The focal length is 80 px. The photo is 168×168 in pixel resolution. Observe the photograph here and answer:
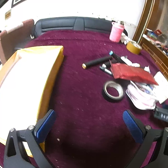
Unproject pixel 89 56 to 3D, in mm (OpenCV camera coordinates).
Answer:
(21, -107, 300)

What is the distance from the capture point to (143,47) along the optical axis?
0.979m

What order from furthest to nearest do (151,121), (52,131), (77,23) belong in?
(77,23) → (151,121) → (52,131)

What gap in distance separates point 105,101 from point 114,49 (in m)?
0.330

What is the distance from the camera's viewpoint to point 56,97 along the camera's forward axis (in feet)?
0.581

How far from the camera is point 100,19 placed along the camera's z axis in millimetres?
1098

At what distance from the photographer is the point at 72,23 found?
3.535 ft

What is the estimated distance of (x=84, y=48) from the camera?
341 millimetres

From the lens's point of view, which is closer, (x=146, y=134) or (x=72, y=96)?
(x=146, y=134)

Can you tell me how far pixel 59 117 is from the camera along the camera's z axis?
148 mm

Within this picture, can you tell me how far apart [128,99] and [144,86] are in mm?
63

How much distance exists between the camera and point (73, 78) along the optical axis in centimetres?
22.0

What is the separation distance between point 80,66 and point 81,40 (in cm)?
25.2

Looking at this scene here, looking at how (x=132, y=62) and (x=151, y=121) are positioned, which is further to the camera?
(x=132, y=62)

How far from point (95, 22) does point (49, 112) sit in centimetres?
154.3

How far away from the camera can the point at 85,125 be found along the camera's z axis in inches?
5.69

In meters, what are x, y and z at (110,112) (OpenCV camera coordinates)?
(0.061, 0.065, 0.166)

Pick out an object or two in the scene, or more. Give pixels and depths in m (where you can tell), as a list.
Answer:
- gold cap (84, 66): 0.242 m
- clear zip pouch (140, 95)
- maroon tablecloth (85, 98): 0.184 m
- red foil pouch (131, 73): 0.166 m
